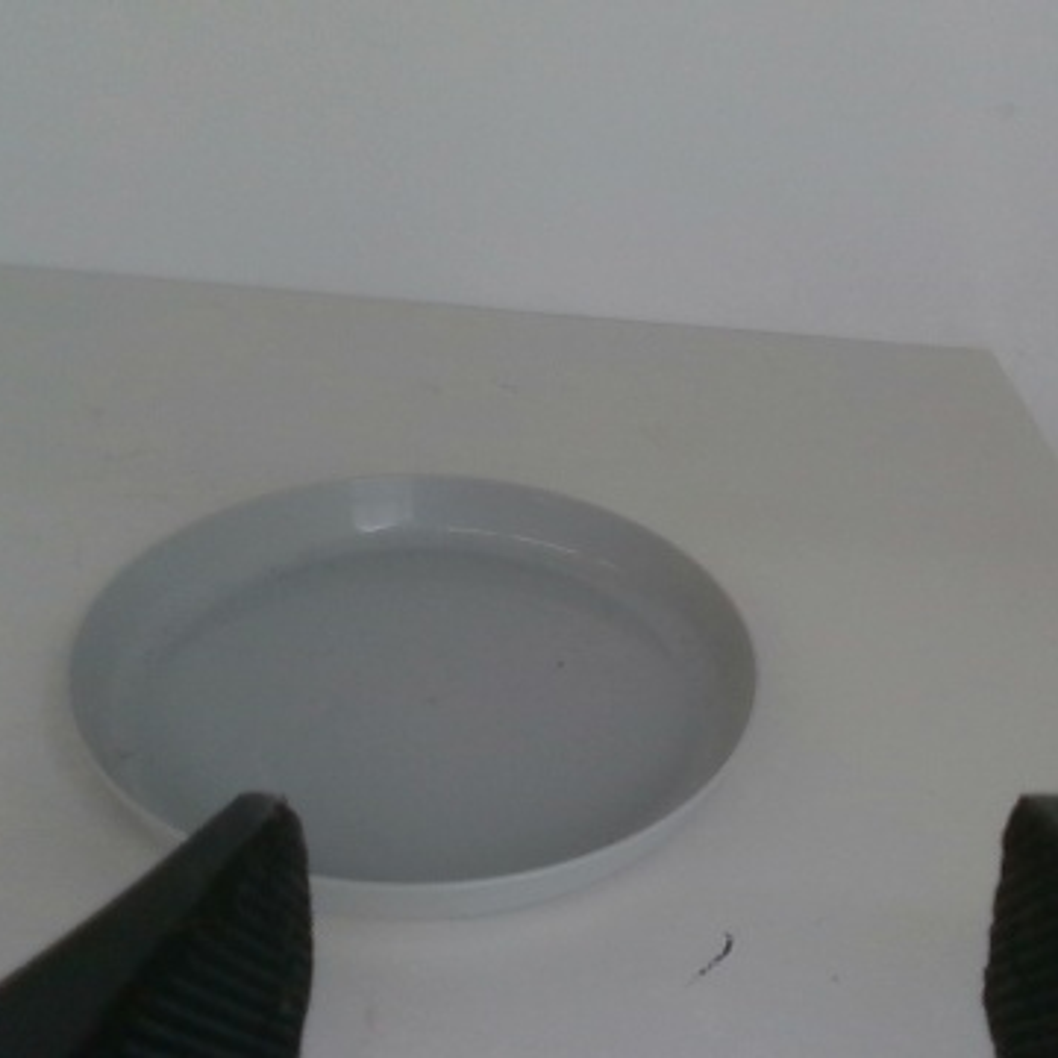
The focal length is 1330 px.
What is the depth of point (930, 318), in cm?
65.0
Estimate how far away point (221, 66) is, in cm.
58.5
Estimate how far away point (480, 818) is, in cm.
34.5
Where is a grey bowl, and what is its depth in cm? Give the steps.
Pixel: (436, 656)
Endpoints: (74, 696), (750, 696)
Size in pixels = 750 − 74 = 676 px
Real size ≈ 18.5 cm
Depth = focal length × real size / size in pixels = 1330 × 18.5 / 676 = 36.4 cm
